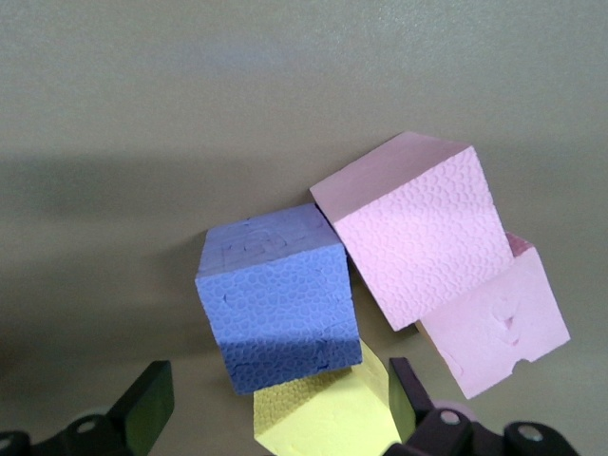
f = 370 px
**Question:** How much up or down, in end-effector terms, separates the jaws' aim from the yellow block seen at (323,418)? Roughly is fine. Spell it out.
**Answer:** Down one inch.

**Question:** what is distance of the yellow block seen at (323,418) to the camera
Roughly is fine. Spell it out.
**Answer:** Seven inches.

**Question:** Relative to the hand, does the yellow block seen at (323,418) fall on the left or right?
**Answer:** Right.

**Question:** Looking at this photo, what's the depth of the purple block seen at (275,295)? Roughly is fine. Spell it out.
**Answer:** Six inches.

